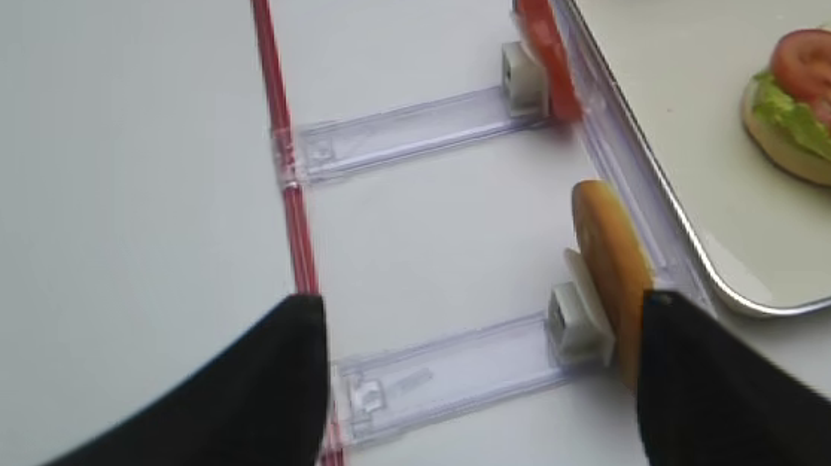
Prompt: Camera view: the red tomato slice at pixel (825, 69) left or right of the gripper? Tell me briefly.
Response: The answer is right.

Prompt: After a 13cm push forward along its pointing axis, is the end effector still shy of the red tomato slice at pixel (825, 69)? Write 1 for yes and 0 for no.
Response: 1

